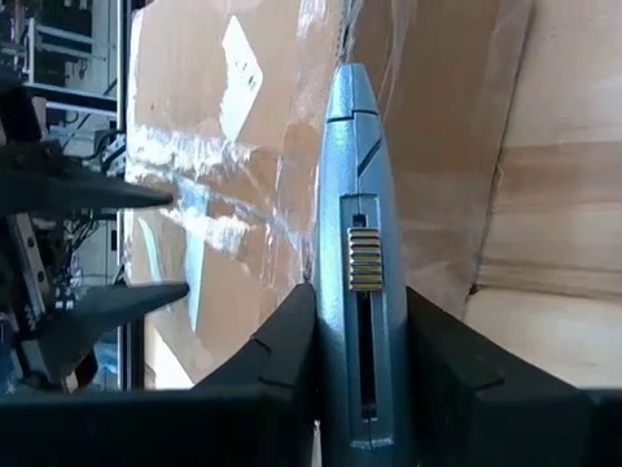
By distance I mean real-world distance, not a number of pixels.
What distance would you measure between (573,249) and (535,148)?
0.043 m

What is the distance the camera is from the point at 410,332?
0.082 m

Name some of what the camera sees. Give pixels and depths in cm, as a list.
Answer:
- slim grey utility knife [350, 247]: 8.0 cm

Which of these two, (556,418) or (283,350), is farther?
(283,350)

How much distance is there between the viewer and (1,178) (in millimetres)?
192

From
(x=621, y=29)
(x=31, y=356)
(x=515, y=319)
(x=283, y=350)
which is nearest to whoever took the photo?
(x=283, y=350)

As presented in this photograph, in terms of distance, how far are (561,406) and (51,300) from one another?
0.848 feet

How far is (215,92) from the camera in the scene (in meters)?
0.212

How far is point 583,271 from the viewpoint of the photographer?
154 millimetres

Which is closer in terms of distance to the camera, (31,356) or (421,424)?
(421,424)

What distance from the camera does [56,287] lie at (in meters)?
0.241

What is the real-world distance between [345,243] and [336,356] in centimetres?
2.1

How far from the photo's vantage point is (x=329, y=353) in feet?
0.260

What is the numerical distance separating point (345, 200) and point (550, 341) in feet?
0.422

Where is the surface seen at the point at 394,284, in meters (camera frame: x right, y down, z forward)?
(0.016, 0.010, 0.080)

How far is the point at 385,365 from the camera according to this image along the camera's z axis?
0.077m

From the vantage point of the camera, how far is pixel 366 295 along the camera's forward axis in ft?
0.260

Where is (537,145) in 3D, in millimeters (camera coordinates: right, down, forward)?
(91, -35, 167)
